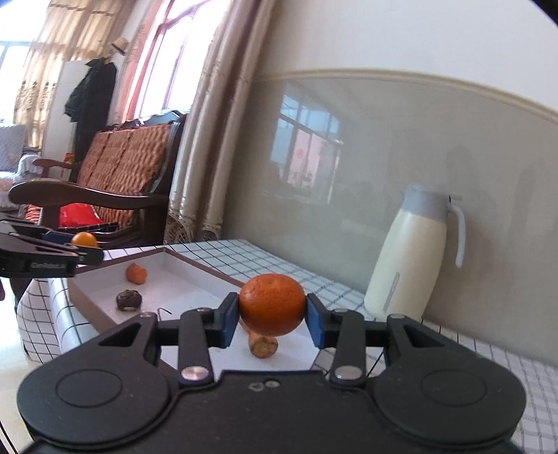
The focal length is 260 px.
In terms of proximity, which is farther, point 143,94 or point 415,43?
point 143,94

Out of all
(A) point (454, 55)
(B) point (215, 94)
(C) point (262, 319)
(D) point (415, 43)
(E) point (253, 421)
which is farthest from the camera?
(B) point (215, 94)

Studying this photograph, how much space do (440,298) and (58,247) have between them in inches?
26.10

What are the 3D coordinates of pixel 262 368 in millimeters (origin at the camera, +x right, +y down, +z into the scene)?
(-13, 159, 286)

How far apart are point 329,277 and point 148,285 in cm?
44.7

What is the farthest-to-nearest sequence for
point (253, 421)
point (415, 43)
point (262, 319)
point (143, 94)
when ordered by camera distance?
point (143, 94) > point (415, 43) > point (262, 319) > point (253, 421)

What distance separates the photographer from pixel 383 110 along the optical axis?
0.557 metres

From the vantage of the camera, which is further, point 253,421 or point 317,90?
point 317,90

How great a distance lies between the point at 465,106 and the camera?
424mm

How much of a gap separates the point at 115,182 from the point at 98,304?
3.335ft

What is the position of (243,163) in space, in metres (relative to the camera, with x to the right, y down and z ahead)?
(-0.098, -0.248, 0.844)

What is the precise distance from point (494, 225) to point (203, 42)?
1.598 meters

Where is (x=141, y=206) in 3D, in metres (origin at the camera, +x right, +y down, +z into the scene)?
(-0.456, -0.107, 0.817)

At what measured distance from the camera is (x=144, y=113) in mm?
1669

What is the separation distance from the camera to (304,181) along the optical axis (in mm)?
707

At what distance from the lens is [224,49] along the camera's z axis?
0.684m

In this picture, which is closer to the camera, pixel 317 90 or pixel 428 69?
pixel 428 69

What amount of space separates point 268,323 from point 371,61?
0.740 m

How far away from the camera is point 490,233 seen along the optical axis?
417 millimetres

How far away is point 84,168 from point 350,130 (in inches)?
80.84

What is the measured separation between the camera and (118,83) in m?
1.639

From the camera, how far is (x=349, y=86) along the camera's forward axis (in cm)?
60.5

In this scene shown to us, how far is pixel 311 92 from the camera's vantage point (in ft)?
2.225
